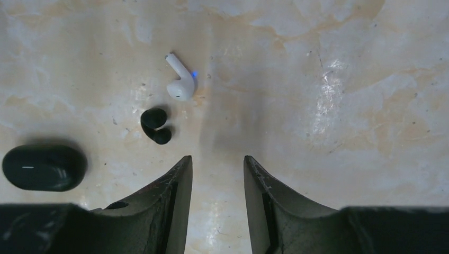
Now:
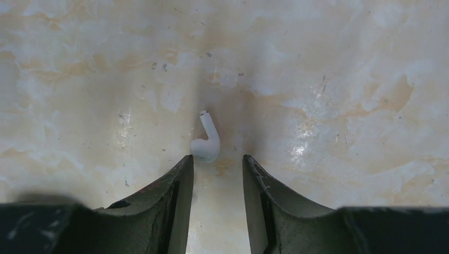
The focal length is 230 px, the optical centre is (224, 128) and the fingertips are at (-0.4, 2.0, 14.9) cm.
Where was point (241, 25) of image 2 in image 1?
out of view
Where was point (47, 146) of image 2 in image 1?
[41, 91]
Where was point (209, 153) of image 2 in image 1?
[185, 92]
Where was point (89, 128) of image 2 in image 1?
[74, 69]
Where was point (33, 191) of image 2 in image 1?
[36, 136]
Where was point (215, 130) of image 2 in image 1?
[185, 69]
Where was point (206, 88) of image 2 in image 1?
[174, 14]
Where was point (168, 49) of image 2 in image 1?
out of view
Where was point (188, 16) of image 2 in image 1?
out of view
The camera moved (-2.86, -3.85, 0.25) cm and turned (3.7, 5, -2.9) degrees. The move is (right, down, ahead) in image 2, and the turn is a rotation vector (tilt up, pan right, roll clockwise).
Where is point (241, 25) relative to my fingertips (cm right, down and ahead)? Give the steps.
Match in image 1: out of view, so can't triangulate
Depth ≈ 13.0 cm
Right of the camera = (x - centre x) × depth / focal length = (241 - 224) × 13.0 / 230 = 1.0 cm
Down from the camera = (y - centre y) × depth / focal length = (25 - 128) × 13.0 / 230 = -5.8 cm
Offset = (right, down, depth) - fingertips = (1.0, -5.8, 13.0) - (-0.4, 2.0, 14.9) = (1.4, -7.8, -1.9) cm
If I closed now, would that point be between the fingertips? no
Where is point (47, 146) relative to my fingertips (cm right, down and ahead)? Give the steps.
Match in image 1: (41, 91)
Lens distortion: small
Without the rotation = (41, 91) rotated by (-3.7, -5, 2.9) degrees = (10, 94)
Parallax in y = 94 - 146 = -52 px
Pixels from centre = 94 - 128 = -34 px
Depth = (focal length × move down - pixels from centre × move ahead) / parallax = (230 × (-3.85) - (-34) × 0.25) / (-52) = (-885.5 - (-8.5)) / (-52) = -877 / (-52) = 16.9 cm
Right of the camera ≈ -13.2 cm
Down from the camera ≈ 1.3 cm
Offset = (right, down, depth) - fingertips = (-13.2, 1.3, 16.9) - (-0.4, 2.0, 14.9) = (-12.8, -0.7, 2.0) cm
If I closed now, would that point be between the fingertips? no
